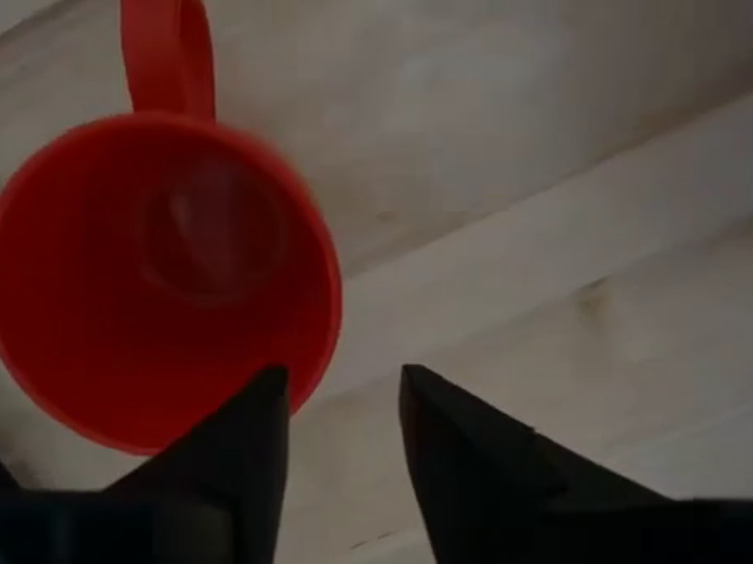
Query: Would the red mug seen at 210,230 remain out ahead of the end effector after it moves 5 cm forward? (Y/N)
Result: Y.
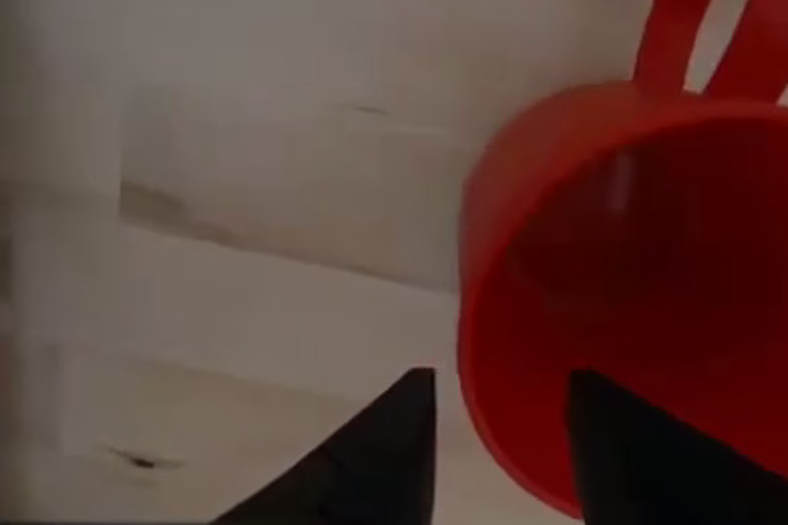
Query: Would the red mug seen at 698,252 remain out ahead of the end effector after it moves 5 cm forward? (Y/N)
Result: Y.
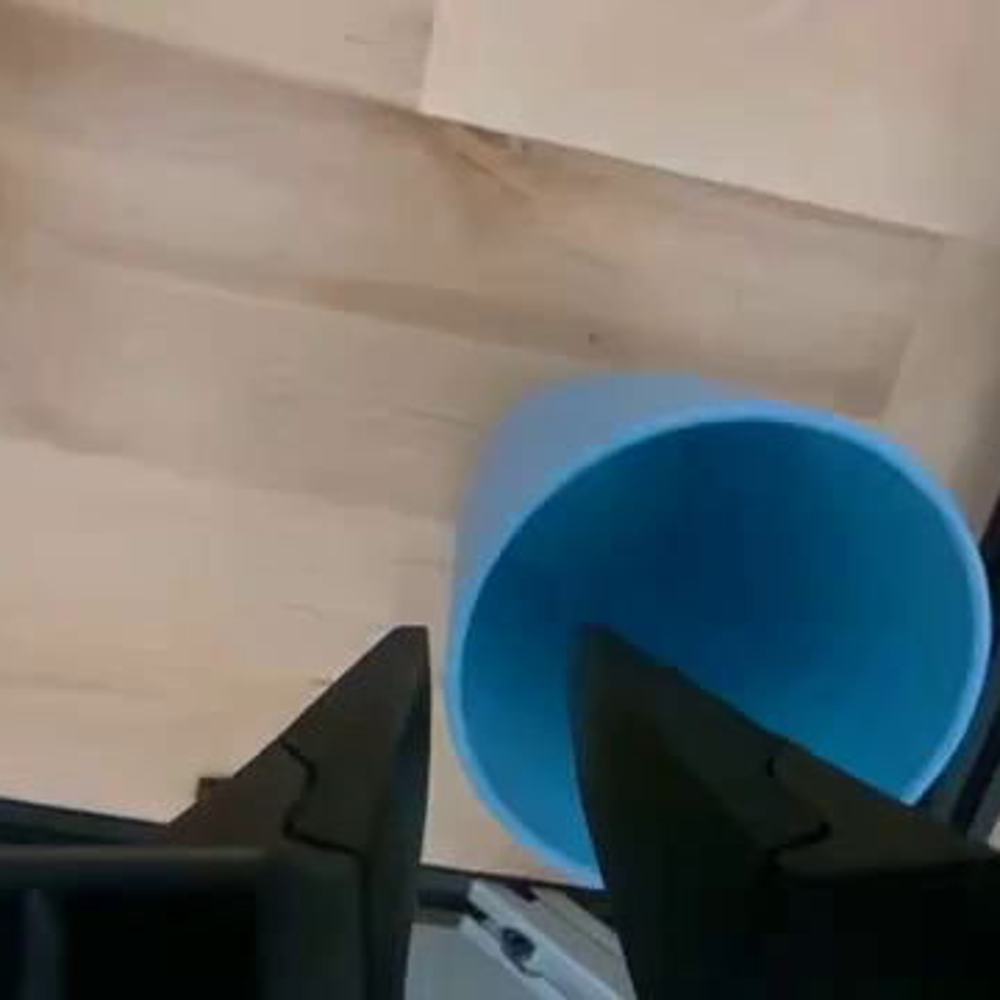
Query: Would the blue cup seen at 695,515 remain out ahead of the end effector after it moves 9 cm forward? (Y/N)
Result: Y.
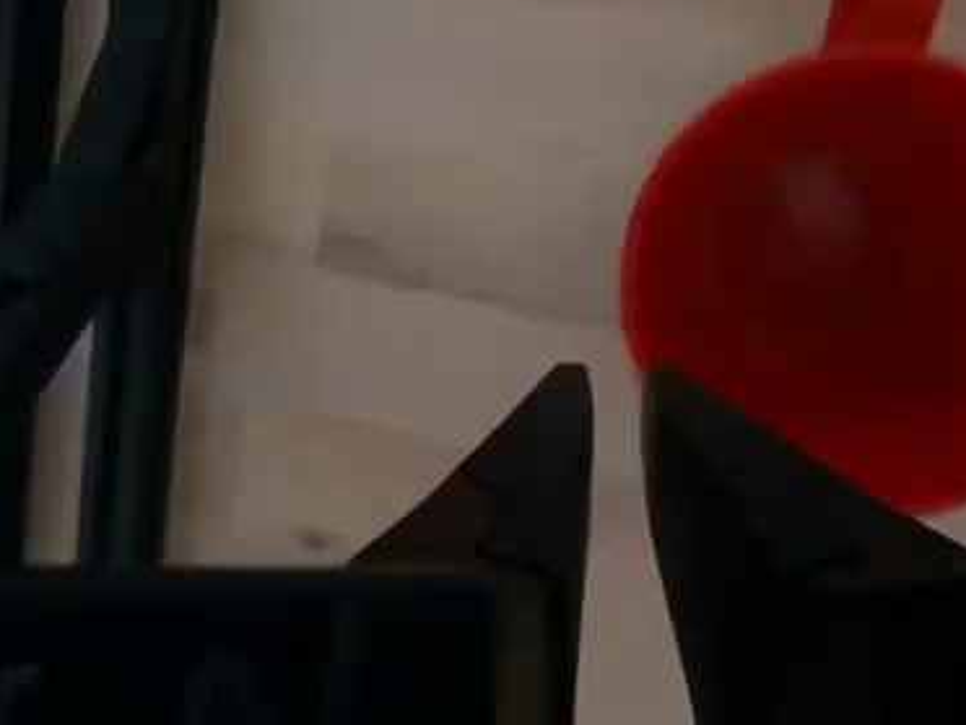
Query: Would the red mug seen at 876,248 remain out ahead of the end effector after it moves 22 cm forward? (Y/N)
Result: N.
